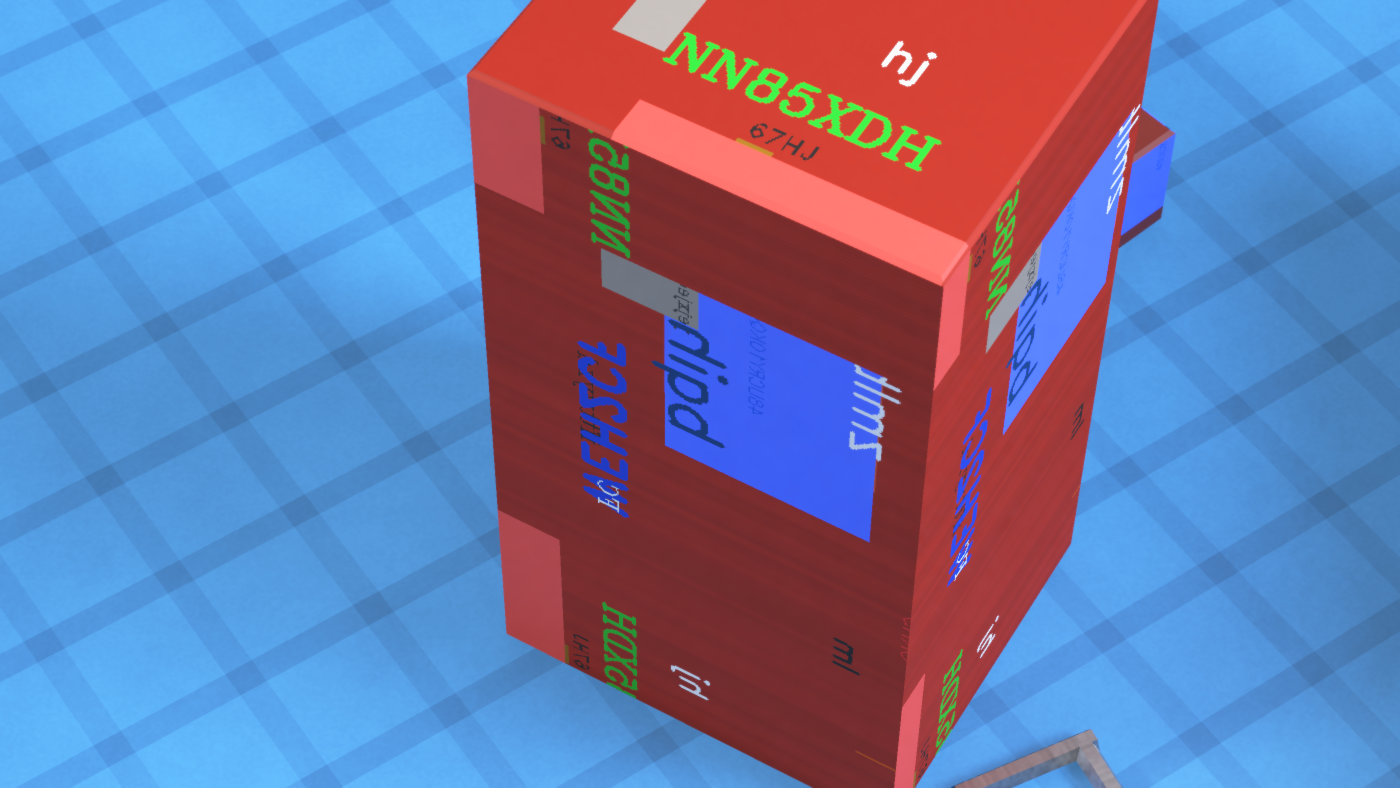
So is pixel [1004, 325] further from the camera than 320 mm, would you say? Reply YES or NO.
YES
How far from the camera would you say pixel [818, 410] is? Tell me briefly.
About 445 mm from the camera.
How far is pixel [176, 441] located from pixel [1004, 325]? Tell me briefly.
Around 172 mm.
From the camera, how far is pixel [106, 93]? Tell me briefly.
Close to 609 mm.
Which lies at a shorter distance from the camera: pixel [833, 122] or pixel [23, 763]? Tell me briefly.
The nearer one is pixel [833, 122].
What's the depth of pixel [960, 270] in this frame? Tell me briefly.
Somewhere near 415 mm.
From the camera, how far is pixel [176, 441]? Tell me briefly.
Maybe 560 mm.
Give the 3D distance separating pixel [818, 410] and pixel [960, 270]. Tell me briefly.
Roughly 38 mm.
